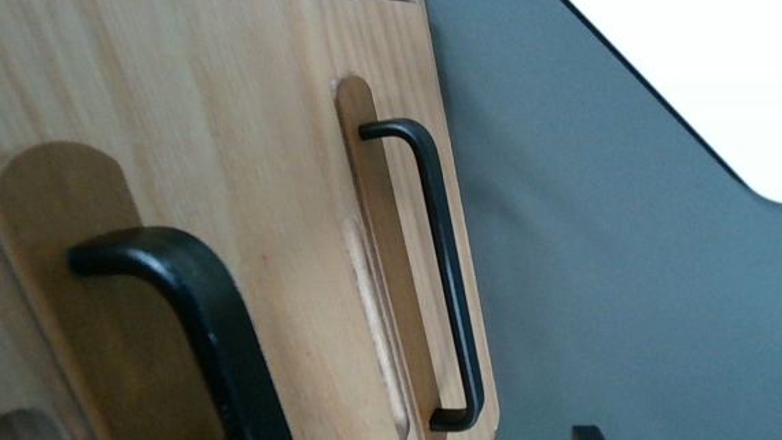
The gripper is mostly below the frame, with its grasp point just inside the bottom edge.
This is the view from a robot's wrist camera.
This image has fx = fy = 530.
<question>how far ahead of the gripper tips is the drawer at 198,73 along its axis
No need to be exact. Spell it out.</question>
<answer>one centimetre</answer>
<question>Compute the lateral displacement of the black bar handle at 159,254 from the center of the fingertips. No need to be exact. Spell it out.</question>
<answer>left five centimetres</answer>
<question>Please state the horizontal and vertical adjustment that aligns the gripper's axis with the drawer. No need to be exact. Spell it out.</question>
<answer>left six centimetres, up eleven centimetres</answer>
